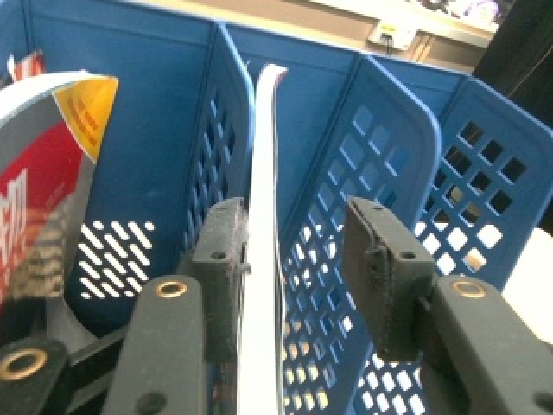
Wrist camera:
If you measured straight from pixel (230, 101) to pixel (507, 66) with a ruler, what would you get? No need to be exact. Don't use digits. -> one hundred fifty-nine centimetres
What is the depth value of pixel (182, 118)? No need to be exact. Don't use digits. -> twenty centimetres
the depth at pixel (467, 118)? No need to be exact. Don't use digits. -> twenty-four centimetres
